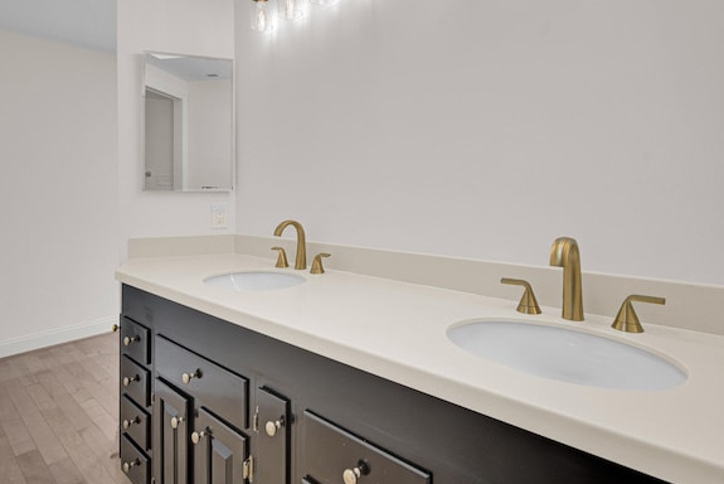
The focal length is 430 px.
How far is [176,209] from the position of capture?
1.93m

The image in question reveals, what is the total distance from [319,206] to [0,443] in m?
1.85

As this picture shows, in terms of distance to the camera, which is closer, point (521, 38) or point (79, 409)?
point (521, 38)

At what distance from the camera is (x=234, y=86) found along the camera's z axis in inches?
77.8

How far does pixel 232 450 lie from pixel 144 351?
0.58 m

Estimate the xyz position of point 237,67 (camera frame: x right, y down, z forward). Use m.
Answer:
(-0.58, -0.81, 1.97)

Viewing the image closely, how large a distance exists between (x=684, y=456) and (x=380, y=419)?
0.44m

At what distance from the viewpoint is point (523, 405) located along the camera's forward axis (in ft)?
1.85

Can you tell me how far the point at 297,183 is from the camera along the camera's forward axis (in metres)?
1.70

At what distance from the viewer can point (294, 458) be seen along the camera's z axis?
0.93 metres

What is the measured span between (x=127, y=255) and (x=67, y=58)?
7.49ft

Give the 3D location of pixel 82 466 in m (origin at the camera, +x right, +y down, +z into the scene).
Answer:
(-1.17, 0.93, 1.79)

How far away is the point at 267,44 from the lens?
1.80 m

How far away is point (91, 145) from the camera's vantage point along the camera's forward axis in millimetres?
3282

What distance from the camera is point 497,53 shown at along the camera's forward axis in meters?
1.14

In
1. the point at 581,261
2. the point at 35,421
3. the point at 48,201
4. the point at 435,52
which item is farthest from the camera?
the point at 48,201

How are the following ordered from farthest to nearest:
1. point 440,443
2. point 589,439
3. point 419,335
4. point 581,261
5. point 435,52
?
point 435,52 > point 581,261 > point 419,335 > point 440,443 > point 589,439

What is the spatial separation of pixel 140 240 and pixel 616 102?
5.82ft

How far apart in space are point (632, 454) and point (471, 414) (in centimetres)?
21

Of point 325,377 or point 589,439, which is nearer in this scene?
point 589,439

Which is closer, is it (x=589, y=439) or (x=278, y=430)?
(x=589, y=439)

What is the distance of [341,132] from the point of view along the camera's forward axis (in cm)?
152

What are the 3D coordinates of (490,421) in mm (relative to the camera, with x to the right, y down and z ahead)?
(182, 255, 623)
